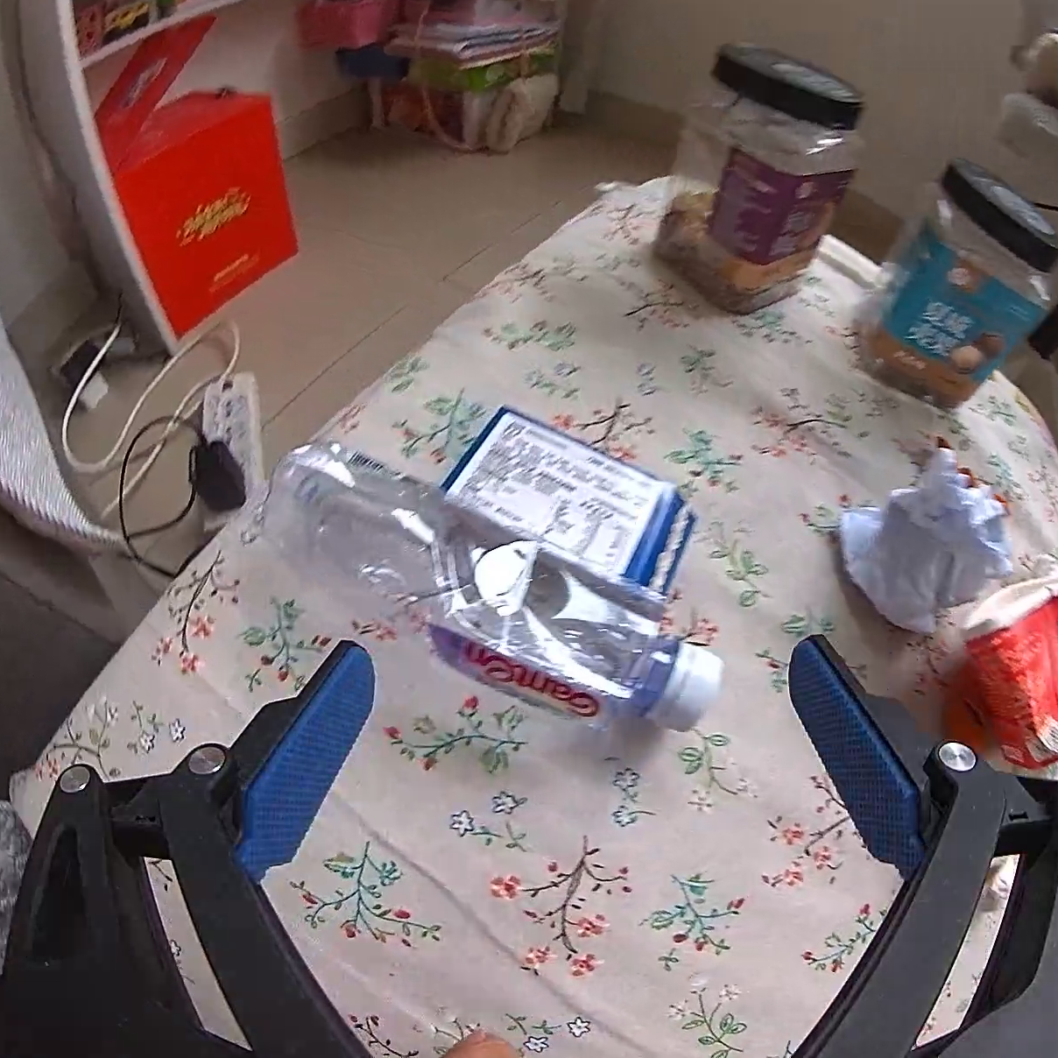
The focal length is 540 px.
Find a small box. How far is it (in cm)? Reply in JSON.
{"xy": [576, 497], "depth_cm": 23.1}
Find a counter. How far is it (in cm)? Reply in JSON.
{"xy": [504, 864], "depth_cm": 16.7}
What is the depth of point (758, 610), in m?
0.234
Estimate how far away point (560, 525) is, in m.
0.222
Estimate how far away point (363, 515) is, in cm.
19.1
